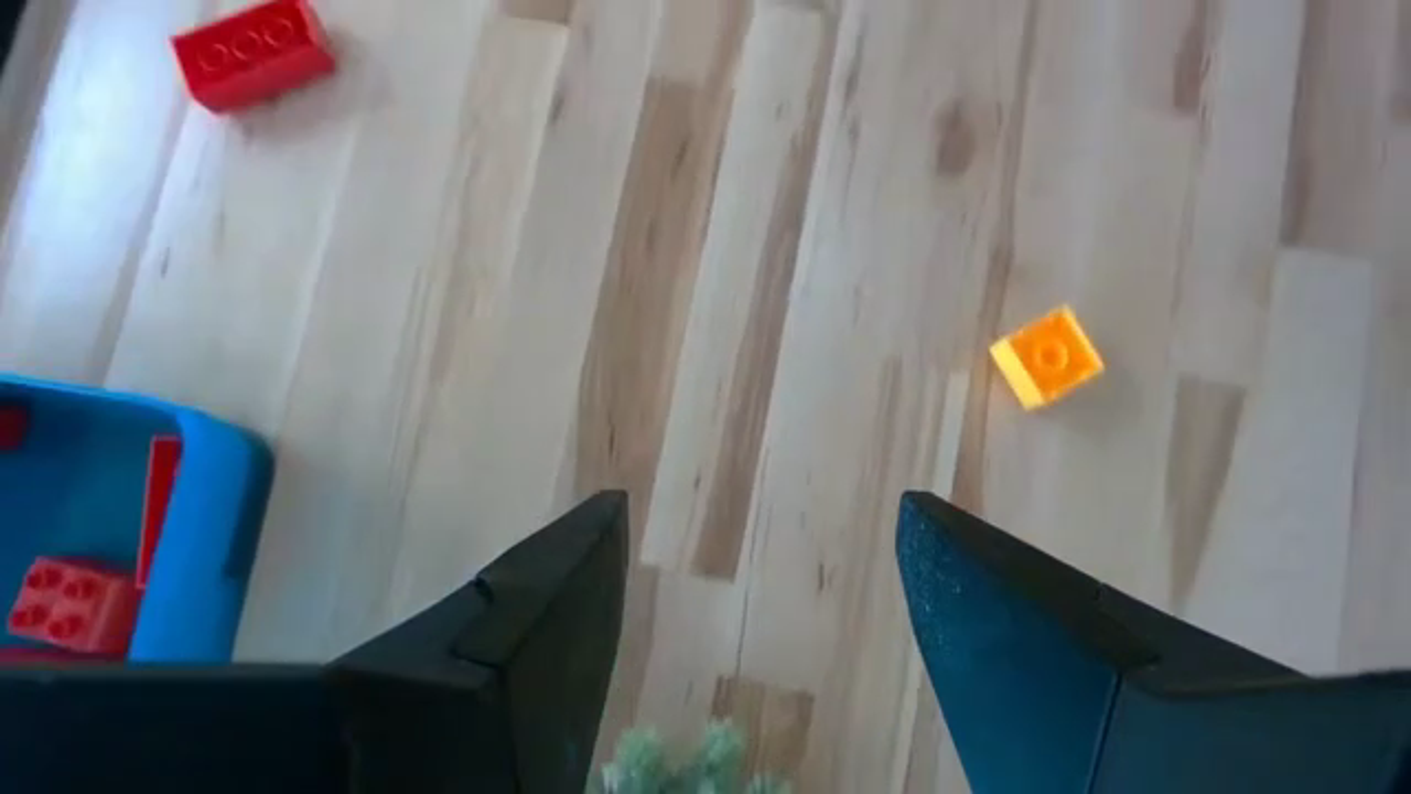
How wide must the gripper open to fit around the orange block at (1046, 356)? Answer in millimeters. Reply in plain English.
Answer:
38 mm or so.
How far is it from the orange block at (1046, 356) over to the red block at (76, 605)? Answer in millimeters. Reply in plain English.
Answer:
It's about 433 mm.
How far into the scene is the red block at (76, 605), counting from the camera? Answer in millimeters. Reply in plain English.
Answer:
Depth: 301 mm.
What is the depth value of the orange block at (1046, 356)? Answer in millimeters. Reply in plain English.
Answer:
Close to 315 mm.
